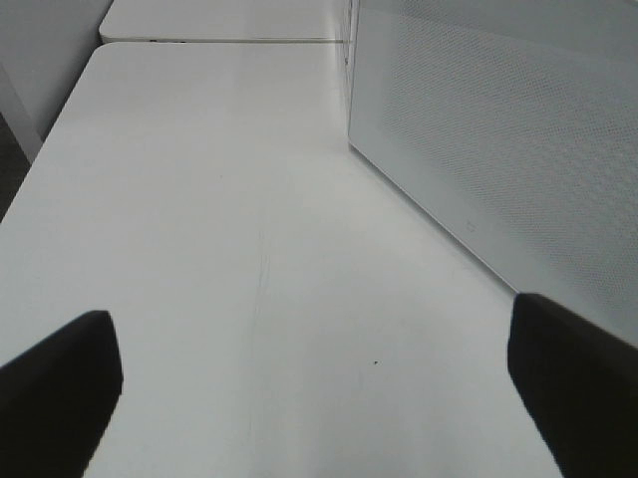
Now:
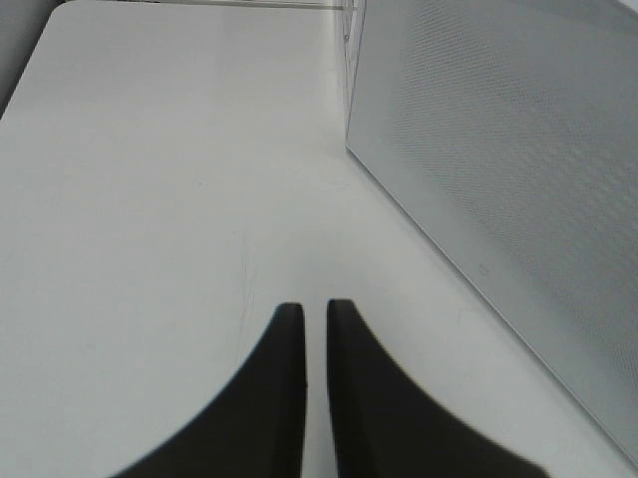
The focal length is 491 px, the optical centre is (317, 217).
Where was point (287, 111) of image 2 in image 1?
[296, 119]
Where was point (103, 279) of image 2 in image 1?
[137, 250]
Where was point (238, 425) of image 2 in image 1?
on the gripper
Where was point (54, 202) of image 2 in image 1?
[96, 193]
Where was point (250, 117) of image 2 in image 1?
[264, 125]
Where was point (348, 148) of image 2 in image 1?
[349, 143]
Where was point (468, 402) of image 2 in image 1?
[464, 342]
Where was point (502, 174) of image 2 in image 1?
[475, 127]
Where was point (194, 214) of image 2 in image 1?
[216, 199]
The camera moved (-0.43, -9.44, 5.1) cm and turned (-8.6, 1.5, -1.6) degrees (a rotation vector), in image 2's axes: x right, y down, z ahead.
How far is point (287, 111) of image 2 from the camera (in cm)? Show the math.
Match in image 1: (296, 119)
Lens distortion: small
With the camera's turn undone = (296, 119) rotated by (8.6, -1.5, 1.6) degrees = (286, 38)
Disparity in y = 38 - 111 = -73 px
Pixels from centre = 38 - 217 = -179 px
Depth = (focal length * move down - pixels from centre * move ahead) / disparity = (491 * (-9.44) - (-179) * 5.1) / (-73) = (-4635.04 - (-912.9)) / (-73) = -3722.14 / (-73) = 51.0 cm
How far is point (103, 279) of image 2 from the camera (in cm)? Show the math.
Match in image 1: (137, 250)
Lens distortion: small
With the camera's turn undone = (137, 250) rotated by (8.6, -1.5, 1.6) degrees = (122, 171)
Disparity in y = 171 - 279 = -108 px
Pixels from centre = 171 - 217 = -46 px
Depth = (focal length * move down - pixels from centre * move ahead) / disparity = (491 * (-9.44) - (-46) * 5.1) / (-108) = (-4635.04 - (-234.6)) / (-108) = -4400.44 / (-108) = 40.7 cm
